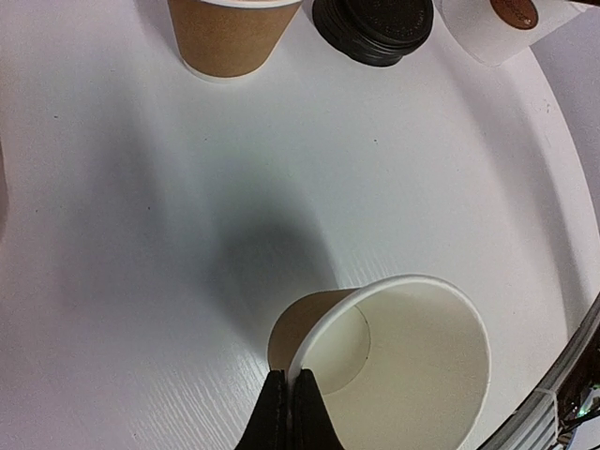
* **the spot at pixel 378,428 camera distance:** 12.7 centimeters
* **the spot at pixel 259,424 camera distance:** 6.4 centimeters
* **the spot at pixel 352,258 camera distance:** 21.0 centimeters
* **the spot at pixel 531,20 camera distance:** 20.1 centimeters
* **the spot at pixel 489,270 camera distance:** 24.5 centimeters
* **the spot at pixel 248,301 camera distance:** 18.8 centimeters
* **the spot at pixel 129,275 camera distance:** 17.1 centimeters
